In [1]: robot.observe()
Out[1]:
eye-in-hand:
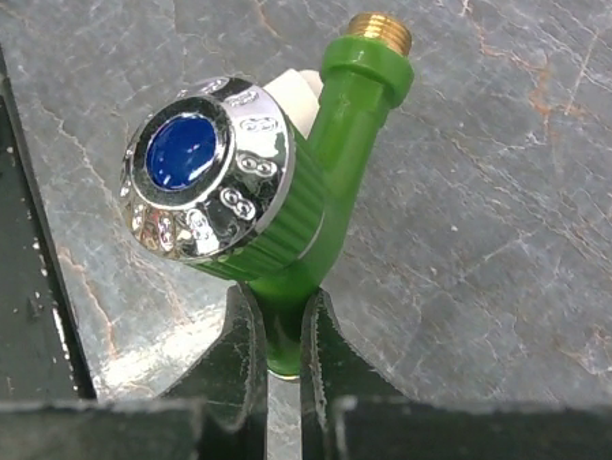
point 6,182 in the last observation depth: 34.4cm.
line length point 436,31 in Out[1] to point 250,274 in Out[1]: 27.0cm.
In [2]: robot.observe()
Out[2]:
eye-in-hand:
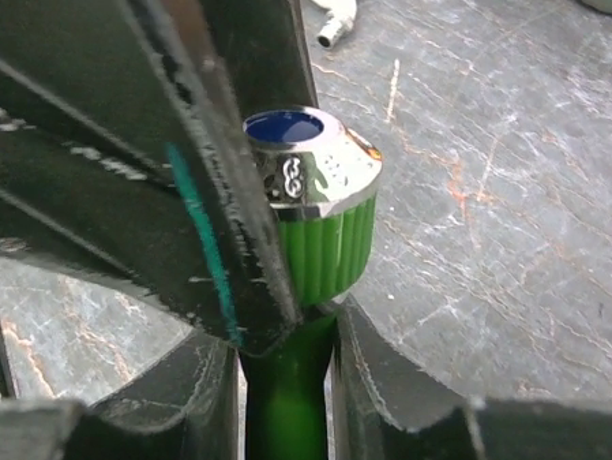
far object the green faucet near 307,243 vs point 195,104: The green faucet near 307,243.
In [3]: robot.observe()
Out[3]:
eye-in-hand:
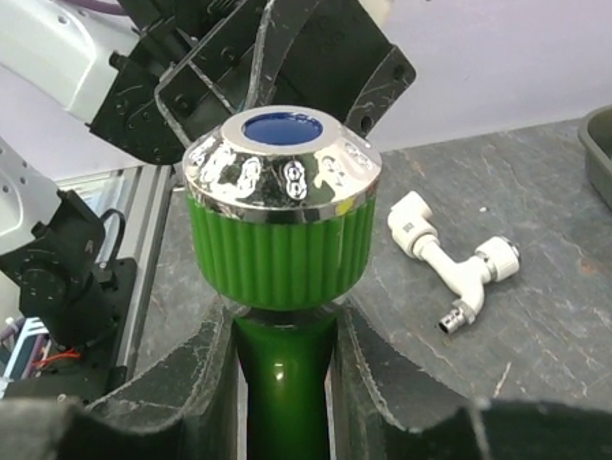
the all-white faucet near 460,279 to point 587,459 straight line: 47.6cm.
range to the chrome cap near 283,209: 8.7cm.
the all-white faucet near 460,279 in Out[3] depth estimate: 49.1cm.
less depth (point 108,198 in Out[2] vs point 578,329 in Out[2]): Point 108,198 in Out[2].
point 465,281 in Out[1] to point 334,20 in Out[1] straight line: 18.6cm.
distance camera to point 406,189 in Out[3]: 64.3cm.
